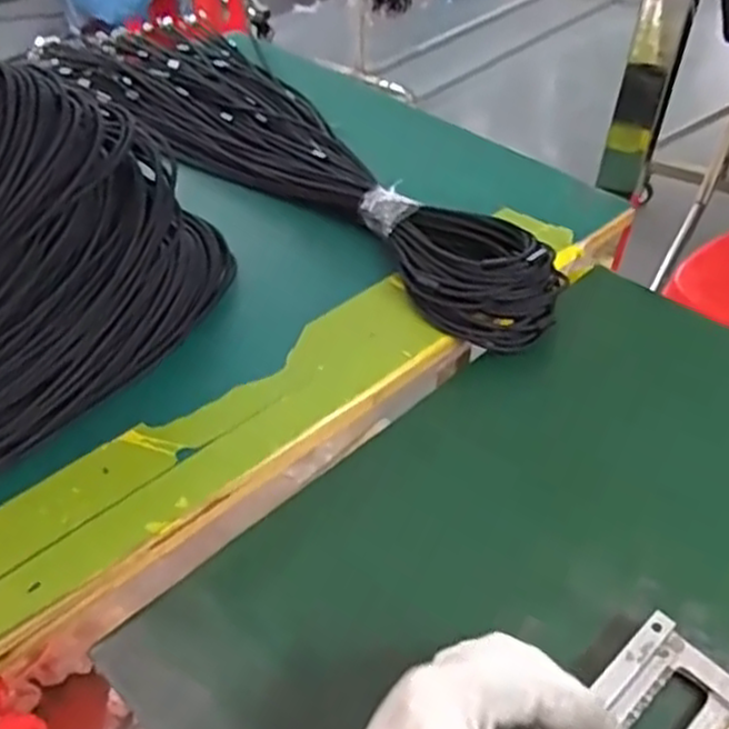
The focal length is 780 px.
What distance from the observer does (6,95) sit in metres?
0.45

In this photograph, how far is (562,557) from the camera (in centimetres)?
69.6

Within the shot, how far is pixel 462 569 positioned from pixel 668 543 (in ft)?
0.58

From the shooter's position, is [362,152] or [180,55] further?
[180,55]

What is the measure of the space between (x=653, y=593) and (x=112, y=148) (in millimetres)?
420

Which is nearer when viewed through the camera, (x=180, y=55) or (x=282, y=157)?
(x=282, y=157)

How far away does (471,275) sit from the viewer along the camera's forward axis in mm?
587

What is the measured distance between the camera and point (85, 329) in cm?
49.8

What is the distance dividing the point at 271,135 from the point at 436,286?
0.28 m

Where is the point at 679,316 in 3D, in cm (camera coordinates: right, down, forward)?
(27.0, -4.1, 66.9)

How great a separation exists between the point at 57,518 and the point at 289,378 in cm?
17.7

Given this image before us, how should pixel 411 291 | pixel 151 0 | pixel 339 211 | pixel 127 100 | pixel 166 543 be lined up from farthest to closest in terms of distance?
1. pixel 151 0
2. pixel 127 100
3. pixel 339 211
4. pixel 411 291
5. pixel 166 543

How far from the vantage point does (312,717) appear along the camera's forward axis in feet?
1.38

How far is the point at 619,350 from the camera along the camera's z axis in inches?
27.01

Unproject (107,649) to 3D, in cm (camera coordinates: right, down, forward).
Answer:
(-13.8, 15.3, 41.9)

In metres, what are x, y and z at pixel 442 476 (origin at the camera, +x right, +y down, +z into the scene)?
(0.068, 0.098, 0.682)

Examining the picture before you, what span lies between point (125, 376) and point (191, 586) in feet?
0.51

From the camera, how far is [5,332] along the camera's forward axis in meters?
0.47

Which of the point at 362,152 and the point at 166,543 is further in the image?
the point at 362,152

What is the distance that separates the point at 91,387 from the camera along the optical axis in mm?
511

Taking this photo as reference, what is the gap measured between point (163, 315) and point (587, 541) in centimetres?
41.3

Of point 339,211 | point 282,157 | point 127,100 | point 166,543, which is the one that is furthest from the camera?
point 127,100

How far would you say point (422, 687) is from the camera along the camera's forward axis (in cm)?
32.0
